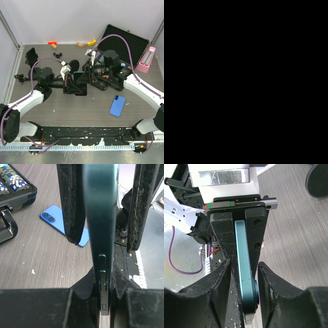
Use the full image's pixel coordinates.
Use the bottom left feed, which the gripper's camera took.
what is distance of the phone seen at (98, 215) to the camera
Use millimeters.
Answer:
Around 51 mm.
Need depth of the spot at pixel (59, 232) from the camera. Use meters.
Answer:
The camera is 0.420 m from the spot at pixel (59, 232).
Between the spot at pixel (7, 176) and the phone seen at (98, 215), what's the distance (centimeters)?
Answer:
I get 38.7 cm.
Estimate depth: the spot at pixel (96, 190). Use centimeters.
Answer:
Maybe 4.6 cm.
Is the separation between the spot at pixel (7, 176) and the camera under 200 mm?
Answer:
no
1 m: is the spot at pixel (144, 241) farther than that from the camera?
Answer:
no
